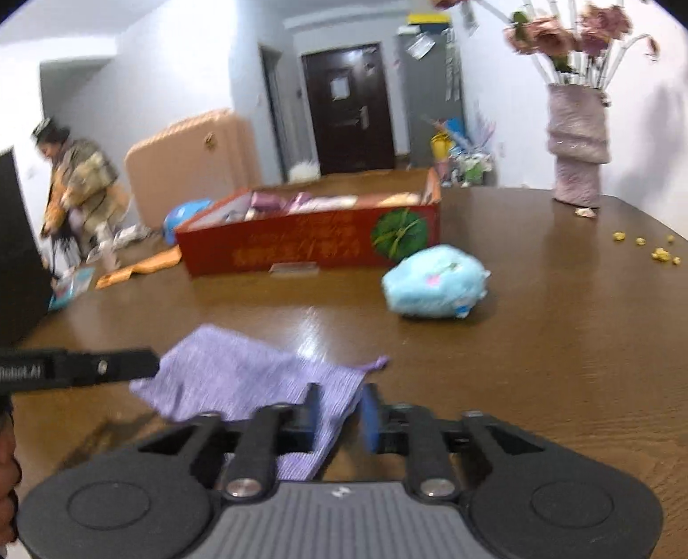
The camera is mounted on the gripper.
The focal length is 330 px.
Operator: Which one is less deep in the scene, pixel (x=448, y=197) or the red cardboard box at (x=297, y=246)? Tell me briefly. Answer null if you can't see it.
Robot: That's the red cardboard box at (x=297, y=246).
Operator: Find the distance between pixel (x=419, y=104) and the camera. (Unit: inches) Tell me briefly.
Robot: Looks like 103.0 inches.
